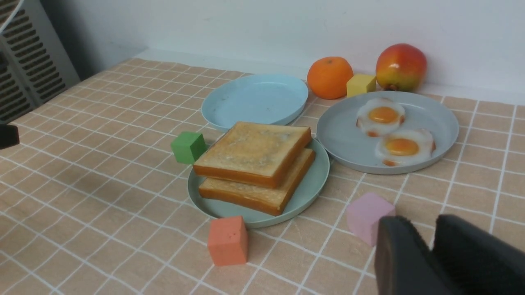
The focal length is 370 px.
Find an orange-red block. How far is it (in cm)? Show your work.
Location: (228, 234)
Endpoints: (225, 218), (230, 264)
Apparent size = sqrt((230 - 225)^2 + (264 - 218)^2) = 46 px
Actual size: about 4.8 cm
Distance = focal length * actual size / apparent size = 370 * 4.8 / 46 = 38.6 cm
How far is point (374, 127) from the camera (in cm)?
53.2
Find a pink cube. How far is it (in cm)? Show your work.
Location: (369, 208)
Endpoints: (355, 234), (380, 197)
Apparent size = sqrt((380 - 355)^2 + (234 - 197)^2) = 45 px
Actual size: about 4.7 cm
Distance = focal length * actual size / apparent size = 370 * 4.7 / 45 = 38.6 cm
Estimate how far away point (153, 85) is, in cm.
79.5
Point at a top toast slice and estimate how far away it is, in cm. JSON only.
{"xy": [250, 157], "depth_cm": 45.8}
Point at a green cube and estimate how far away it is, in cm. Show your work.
Location: (188, 144)
Endpoints: (176, 159), (201, 133)
Apparent size = sqrt((201 - 176)^2 + (159 - 133)^2) = 36 px
Actual size: about 5.4 cm
Distance = focal length * actual size / apparent size = 370 * 5.4 / 36 = 55.5 cm
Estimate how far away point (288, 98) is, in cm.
64.7
